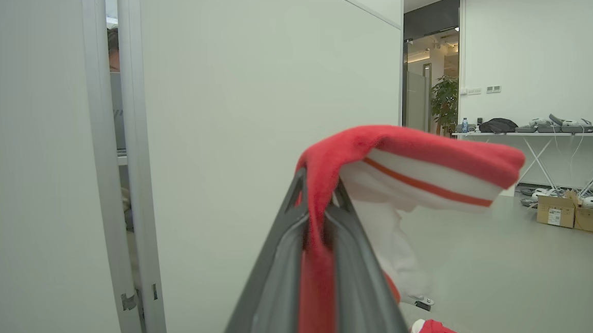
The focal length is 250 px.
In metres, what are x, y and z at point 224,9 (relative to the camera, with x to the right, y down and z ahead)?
(-0.150, -0.327, 0.514)

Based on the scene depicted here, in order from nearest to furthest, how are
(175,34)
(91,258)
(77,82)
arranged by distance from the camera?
1. (77,82)
2. (91,258)
3. (175,34)

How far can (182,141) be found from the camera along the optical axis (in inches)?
19.51

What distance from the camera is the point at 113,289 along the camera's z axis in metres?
0.45

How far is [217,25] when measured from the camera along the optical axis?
51.0cm

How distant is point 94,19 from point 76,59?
0.07 meters

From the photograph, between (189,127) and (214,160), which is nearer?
(189,127)

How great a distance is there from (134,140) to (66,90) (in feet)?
0.38

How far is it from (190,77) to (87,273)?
0.39m

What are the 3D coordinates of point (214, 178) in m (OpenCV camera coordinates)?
(-0.175, 0.026, 0.546)

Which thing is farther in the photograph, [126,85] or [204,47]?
[204,47]

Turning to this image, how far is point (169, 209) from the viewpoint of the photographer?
493 mm

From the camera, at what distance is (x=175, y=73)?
18.56 inches

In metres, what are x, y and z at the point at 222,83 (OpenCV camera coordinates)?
(-0.156, -0.177, 0.534)

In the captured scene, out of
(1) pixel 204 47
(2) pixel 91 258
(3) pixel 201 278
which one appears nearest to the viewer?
(2) pixel 91 258

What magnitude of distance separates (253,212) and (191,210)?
15.1cm

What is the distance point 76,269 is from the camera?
41.2cm

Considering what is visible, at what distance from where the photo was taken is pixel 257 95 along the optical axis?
1.939ft

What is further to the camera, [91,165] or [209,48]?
[209,48]

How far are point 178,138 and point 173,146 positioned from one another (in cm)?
1.8

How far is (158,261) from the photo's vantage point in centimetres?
48.9

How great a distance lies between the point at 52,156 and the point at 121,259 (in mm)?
203

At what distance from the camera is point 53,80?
0.37 m
